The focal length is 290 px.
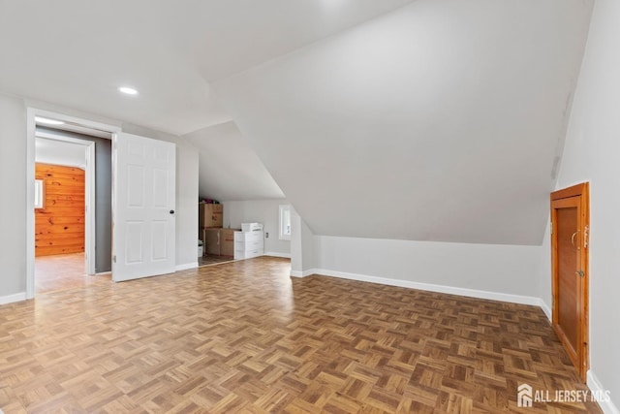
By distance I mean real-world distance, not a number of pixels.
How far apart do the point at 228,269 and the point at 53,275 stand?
2.69m

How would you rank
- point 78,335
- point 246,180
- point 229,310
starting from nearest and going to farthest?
point 78,335 < point 229,310 < point 246,180

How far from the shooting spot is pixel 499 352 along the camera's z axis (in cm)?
208

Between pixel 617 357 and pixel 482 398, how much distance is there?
2.08 ft

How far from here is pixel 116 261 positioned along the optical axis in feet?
13.4

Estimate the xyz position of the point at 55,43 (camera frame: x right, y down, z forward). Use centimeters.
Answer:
(-201, -129, 229)

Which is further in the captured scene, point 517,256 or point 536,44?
point 517,256

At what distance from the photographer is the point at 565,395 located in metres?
1.60

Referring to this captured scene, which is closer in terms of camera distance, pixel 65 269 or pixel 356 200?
pixel 356 200

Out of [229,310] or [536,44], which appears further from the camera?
[229,310]

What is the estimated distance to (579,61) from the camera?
1.84 m

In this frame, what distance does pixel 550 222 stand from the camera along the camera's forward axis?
8.93ft

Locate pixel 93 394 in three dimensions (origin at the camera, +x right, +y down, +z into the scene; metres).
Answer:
(-1.20, 1.04, 1.60)

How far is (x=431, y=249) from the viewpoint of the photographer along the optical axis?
373 centimetres

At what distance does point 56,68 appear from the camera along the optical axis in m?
2.68

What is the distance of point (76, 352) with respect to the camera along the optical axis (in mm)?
2078

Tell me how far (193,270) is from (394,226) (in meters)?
3.41

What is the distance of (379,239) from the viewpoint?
4.11 metres

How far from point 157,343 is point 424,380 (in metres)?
1.92

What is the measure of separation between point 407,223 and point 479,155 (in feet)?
4.20

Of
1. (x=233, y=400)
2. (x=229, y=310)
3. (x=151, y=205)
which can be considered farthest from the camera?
(x=151, y=205)

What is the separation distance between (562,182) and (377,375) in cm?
214

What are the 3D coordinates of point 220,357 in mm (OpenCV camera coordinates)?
(-622, 1043, 2010)
